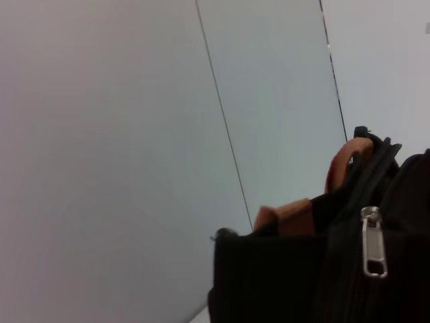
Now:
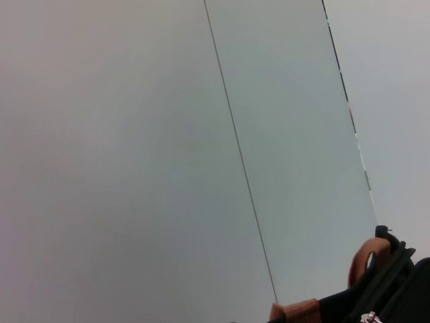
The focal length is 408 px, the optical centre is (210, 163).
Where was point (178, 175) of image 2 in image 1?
[141, 82]
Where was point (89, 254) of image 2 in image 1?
[47, 167]
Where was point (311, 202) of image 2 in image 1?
[282, 112]
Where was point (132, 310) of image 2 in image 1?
[100, 225]
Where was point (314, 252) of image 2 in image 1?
[284, 162]
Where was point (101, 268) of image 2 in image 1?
[62, 182]
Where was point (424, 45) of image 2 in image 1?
out of view
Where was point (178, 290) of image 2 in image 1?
[148, 203]
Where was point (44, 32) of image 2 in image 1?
out of view
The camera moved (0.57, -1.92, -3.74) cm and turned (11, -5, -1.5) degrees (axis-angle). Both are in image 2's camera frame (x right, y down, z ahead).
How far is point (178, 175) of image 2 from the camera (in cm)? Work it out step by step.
Match in image 1: (141, 82)
Lens distortion: small
With the camera's turn undone = (141, 82) rotated by (-11, 5, 1.5) degrees = (179, 161)
Disparity in y = 161 - 175 = -14 px
Pixels from centre = 161 - 163 = -2 px
Depth = (focal length * move down - pixels from centre * move ahead) / disparity = (408 * (-1.92) - (-2) * (-3.74)) / (-14) = (-783.36 - 7.48) / (-14) = -790.84 / (-14) = 56.5 cm
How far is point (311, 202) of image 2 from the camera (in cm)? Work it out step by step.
Match in image 1: (282, 112)
Lens distortion: small
With the camera's turn undone = (282, 112) rotated by (-11, 5, 1.5) degrees = (319, 193)
Disparity in y = 193 - 202 = -9 px, too small to triangulate
Depth ≈ 76.1 cm
